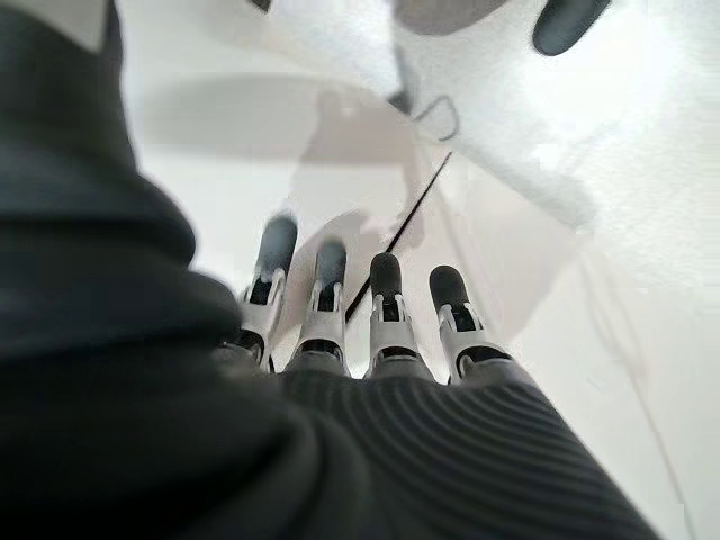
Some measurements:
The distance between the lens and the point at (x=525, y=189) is fifty centimetres.
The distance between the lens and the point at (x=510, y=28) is forty-three centimetres.
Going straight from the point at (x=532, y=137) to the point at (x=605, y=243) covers nineteen centimetres.
